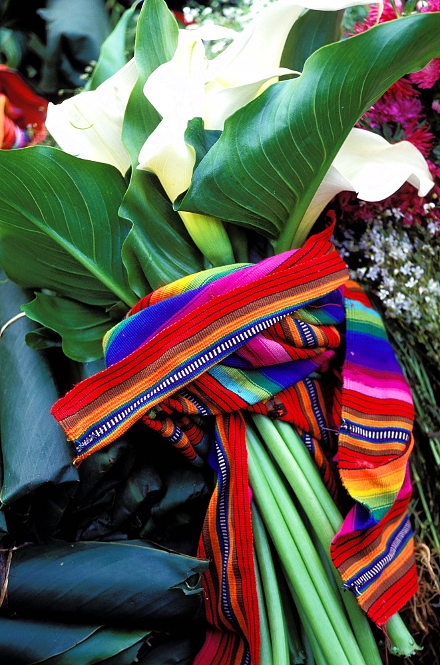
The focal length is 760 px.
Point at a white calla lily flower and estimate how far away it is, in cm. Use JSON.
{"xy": [369, 173], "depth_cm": 70.6}
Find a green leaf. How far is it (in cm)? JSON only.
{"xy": [106, 583], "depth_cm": 66.6}
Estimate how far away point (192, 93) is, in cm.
67.4
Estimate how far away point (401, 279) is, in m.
0.813
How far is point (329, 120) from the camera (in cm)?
62.9
